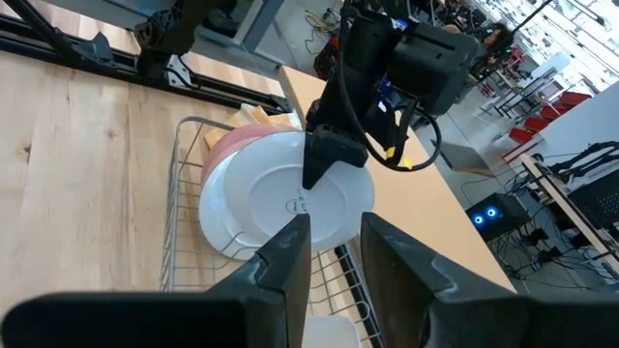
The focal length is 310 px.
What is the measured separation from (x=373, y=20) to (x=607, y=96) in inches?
193.74

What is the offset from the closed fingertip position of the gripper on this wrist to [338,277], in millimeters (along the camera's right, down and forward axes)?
(51, 195, 532)

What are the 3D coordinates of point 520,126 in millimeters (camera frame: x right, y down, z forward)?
(3067, -685, 4476)

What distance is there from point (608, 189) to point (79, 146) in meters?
3.06

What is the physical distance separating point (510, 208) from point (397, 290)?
281.1cm

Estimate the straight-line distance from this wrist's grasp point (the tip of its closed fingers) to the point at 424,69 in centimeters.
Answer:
23.9

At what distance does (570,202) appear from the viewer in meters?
2.30

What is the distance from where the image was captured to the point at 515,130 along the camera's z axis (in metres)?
4.54

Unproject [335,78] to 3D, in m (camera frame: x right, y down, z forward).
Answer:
(0.030, -0.106, 0.350)

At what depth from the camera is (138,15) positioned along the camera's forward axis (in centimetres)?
211.0

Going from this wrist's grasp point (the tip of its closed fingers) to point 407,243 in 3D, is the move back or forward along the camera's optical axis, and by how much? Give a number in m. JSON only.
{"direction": "back", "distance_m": 0.029}

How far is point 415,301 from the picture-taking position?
6.6cm

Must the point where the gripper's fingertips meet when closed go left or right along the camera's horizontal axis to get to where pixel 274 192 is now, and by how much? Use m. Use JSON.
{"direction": "left", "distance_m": 0.057}

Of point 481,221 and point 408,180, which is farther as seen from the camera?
point 481,221

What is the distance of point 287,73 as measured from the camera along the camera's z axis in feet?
3.47

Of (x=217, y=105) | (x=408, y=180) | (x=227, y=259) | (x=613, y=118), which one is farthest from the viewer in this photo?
(x=613, y=118)

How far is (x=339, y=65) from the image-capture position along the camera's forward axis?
34.0 cm

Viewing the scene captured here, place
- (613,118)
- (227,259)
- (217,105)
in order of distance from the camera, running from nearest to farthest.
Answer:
(227,259), (217,105), (613,118)

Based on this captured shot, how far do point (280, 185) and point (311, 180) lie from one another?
0.158ft

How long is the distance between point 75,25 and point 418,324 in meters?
0.85

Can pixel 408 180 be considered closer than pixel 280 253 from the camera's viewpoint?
No

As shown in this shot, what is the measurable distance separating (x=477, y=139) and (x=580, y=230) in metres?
2.63

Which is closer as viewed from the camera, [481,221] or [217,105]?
[217,105]

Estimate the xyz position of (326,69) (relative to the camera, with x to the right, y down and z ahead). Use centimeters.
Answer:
(16.6, -95.1, 284.7)

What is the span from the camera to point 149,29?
598 mm

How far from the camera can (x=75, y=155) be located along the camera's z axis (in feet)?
1.61

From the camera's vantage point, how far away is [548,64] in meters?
4.27
